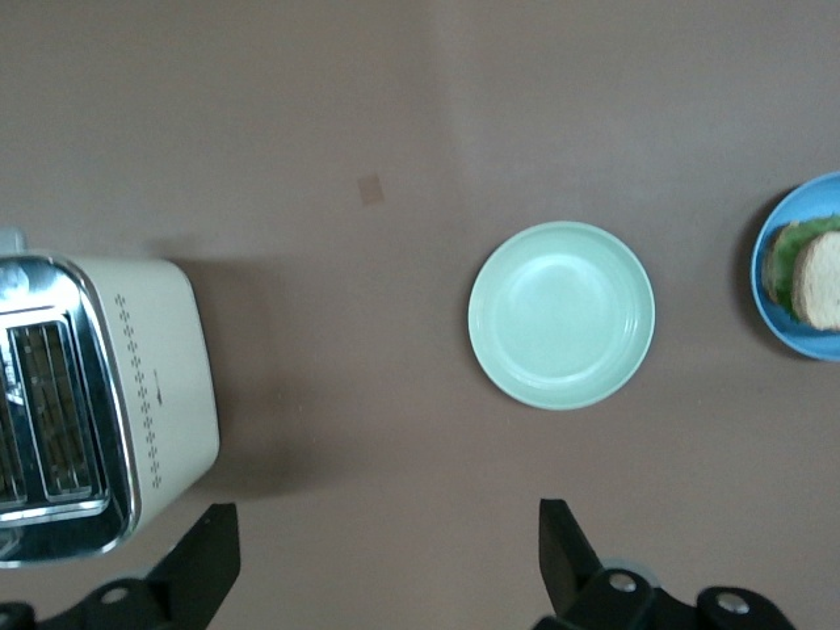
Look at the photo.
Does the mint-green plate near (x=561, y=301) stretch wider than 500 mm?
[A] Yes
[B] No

B

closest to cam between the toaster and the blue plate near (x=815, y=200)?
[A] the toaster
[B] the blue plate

A

